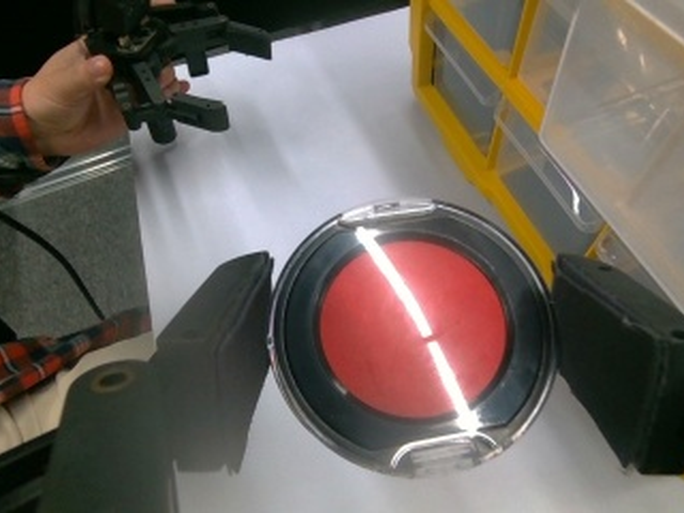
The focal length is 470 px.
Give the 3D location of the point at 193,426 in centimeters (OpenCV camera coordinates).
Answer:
(-2.2, 2.6, 7.2)

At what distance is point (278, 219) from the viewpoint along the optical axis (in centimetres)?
41.5

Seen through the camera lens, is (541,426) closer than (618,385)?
No

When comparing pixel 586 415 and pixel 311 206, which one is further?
pixel 311 206

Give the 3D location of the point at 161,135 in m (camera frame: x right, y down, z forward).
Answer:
(-0.166, -0.112, 0.439)

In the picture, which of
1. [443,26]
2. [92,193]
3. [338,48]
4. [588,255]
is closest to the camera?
[588,255]

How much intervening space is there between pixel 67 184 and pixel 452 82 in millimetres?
1293

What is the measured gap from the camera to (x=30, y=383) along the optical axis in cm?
43.6

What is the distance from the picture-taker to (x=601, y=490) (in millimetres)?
284

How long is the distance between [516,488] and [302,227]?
0.839ft

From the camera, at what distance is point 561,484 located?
0.289 metres

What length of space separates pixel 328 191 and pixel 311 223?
3.8 centimetres

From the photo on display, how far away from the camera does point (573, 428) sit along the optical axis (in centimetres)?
30.4

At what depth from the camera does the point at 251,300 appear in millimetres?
86

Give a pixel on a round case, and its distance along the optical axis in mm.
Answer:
[413, 334], 94 mm

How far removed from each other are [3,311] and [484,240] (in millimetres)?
1376

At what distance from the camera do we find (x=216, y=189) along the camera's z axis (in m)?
0.438

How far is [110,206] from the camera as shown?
1302 millimetres
